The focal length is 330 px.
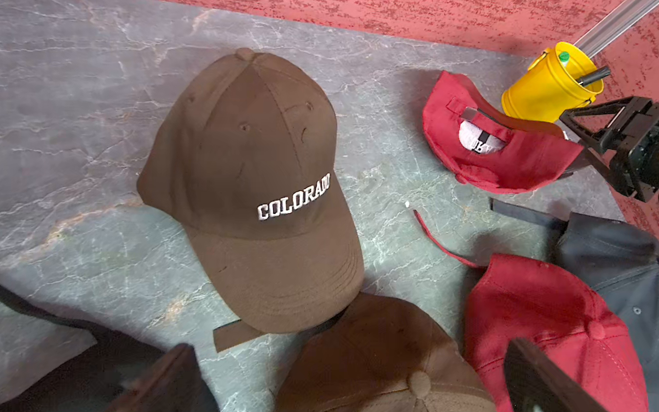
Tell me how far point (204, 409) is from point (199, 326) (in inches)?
2.72

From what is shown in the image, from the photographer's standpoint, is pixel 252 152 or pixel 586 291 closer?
pixel 252 152

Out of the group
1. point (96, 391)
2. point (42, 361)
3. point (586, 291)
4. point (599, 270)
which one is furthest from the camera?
point (599, 270)

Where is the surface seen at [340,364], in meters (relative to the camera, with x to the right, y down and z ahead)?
(0.010, 0.114, 0.270)

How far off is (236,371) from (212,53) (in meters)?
0.330

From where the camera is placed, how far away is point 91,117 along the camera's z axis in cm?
33.2

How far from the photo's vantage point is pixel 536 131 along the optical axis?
0.429 metres

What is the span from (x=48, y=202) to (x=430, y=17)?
53.6 centimetres

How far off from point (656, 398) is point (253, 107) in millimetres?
565

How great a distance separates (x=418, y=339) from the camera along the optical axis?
0.264 meters

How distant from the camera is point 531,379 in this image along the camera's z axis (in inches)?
3.25

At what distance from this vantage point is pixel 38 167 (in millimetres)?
305

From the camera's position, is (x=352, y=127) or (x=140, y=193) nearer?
(x=140, y=193)

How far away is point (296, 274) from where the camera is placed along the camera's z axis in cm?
31.2

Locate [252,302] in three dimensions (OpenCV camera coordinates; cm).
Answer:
(-6.8, 8.0, 31.1)

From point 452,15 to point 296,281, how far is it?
47.1 cm

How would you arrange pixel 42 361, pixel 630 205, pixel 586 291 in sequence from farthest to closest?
1. pixel 630 205
2. pixel 586 291
3. pixel 42 361

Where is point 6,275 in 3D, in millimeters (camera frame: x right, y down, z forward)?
(-245, 47, 274)

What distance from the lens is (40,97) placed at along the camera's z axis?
0.324 meters

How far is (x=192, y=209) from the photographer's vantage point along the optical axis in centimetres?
29.5

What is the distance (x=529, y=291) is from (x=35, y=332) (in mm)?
435

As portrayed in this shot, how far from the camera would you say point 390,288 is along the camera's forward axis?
0.374 meters

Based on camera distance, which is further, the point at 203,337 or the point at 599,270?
the point at 599,270
